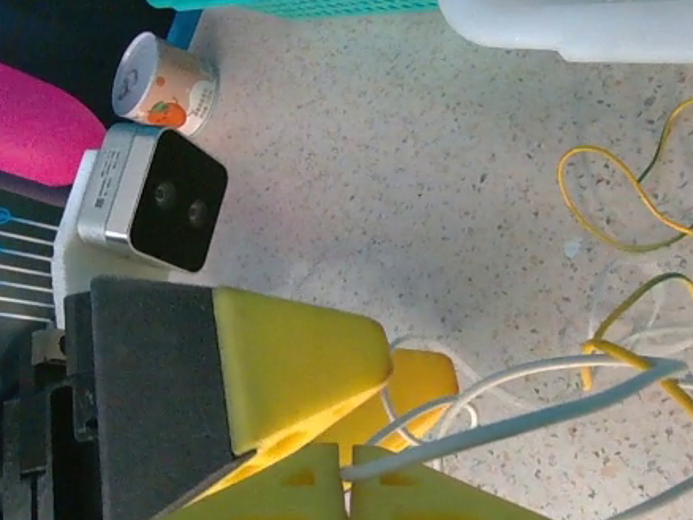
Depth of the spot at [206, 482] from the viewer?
Around 12.0 centimeters.
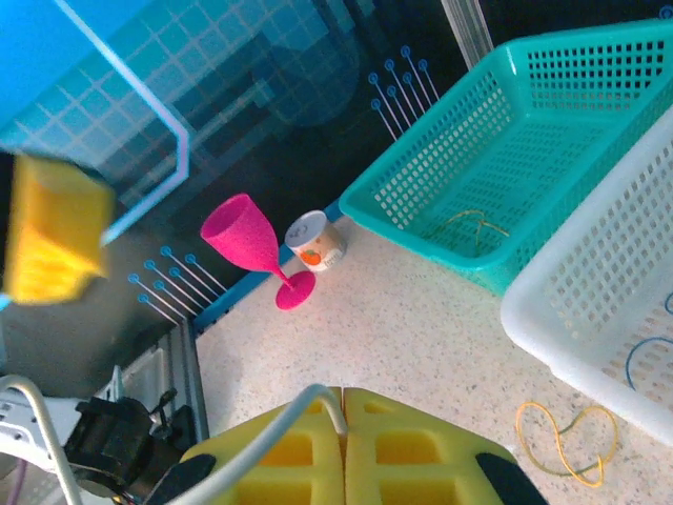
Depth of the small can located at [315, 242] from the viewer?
Around 59.8 centimeters.
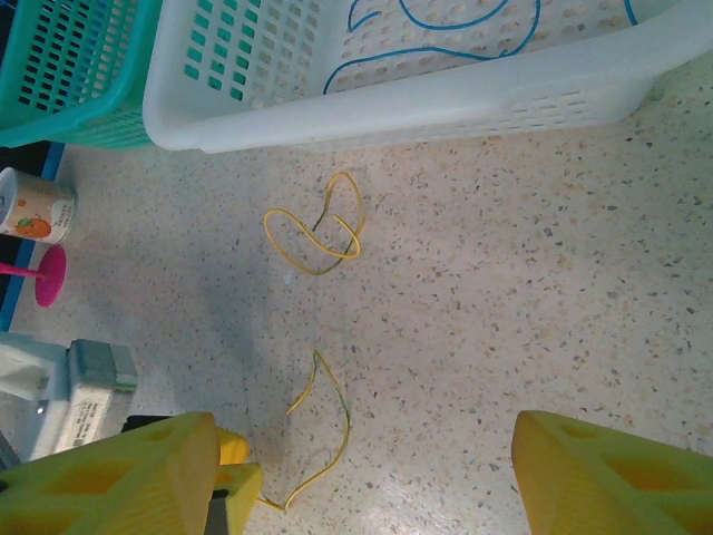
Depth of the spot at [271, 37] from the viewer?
Around 27.6 centimeters.
